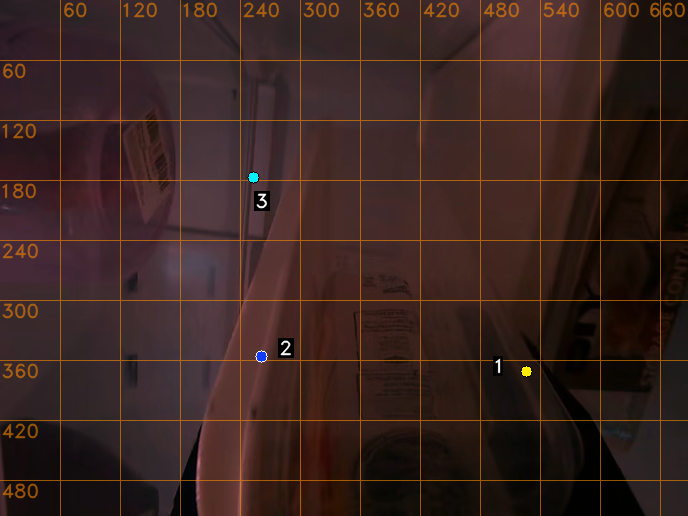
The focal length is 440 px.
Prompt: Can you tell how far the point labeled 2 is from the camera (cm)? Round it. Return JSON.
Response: {"result_cm": 7}

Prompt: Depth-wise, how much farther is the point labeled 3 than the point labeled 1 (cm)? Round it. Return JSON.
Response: {"result_cm": 28}

